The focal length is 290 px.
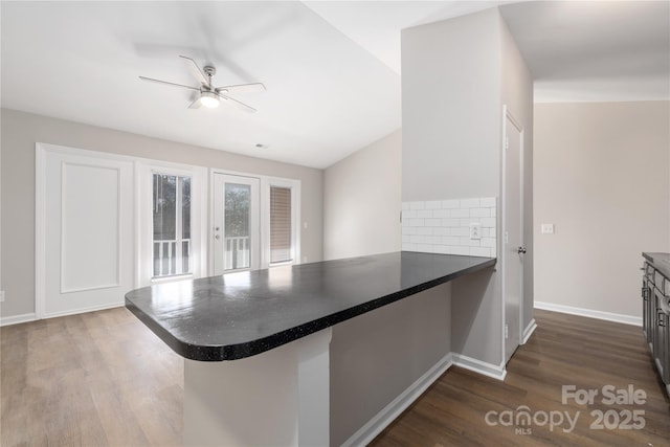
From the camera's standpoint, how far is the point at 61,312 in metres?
3.53

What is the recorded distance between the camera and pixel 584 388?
1913mm

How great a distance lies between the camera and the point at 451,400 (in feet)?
5.84

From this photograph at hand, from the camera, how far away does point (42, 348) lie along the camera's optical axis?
2648 millimetres

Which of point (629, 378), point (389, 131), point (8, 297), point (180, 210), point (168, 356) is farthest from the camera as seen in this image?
point (389, 131)

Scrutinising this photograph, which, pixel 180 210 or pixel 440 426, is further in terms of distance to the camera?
pixel 180 210

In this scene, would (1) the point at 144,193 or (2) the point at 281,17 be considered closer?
(2) the point at 281,17

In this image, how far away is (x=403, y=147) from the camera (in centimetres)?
250

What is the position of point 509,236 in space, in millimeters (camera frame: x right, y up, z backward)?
(1376, -99, -2270)

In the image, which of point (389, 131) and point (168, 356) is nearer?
point (168, 356)

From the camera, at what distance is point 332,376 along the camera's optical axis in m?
1.24

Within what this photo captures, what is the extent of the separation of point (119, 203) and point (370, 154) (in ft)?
13.9

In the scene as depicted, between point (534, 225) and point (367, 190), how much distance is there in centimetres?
291

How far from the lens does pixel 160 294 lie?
3.38ft

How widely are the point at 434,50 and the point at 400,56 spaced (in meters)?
0.55

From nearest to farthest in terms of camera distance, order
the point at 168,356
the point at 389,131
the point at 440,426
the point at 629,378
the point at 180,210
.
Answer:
the point at 440,426
the point at 629,378
the point at 168,356
the point at 180,210
the point at 389,131

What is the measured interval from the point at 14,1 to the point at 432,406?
13.1 ft

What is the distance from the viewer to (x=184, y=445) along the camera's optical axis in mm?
1246

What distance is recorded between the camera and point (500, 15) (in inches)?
81.5

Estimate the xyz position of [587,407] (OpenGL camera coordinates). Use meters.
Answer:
(1.52, -1.11, -1.73)

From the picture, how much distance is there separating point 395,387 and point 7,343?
363 centimetres

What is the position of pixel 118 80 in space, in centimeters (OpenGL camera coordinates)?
(-227, 151, -302)

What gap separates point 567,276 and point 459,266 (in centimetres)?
279
